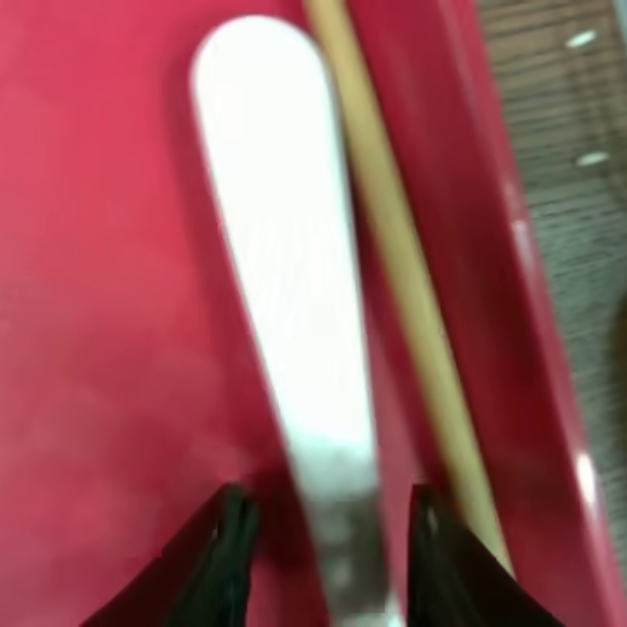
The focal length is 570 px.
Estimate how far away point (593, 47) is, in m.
0.116
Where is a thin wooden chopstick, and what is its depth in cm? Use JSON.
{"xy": [401, 262], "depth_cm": 9.8}
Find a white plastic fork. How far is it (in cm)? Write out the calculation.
Location: (286, 262)
Endpoints: (253, 333), (361, 315)
Apparent size = sqrt((361 - 253)^2 + (333 - 315)^2) = 109 px
Actual size ≈ 1.8 cm
Depth = focal length * actual size / apparent size = 570 * 1.8 / 109 = 9.4 cm
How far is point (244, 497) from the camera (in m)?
0.091
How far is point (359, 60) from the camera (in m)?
0.094
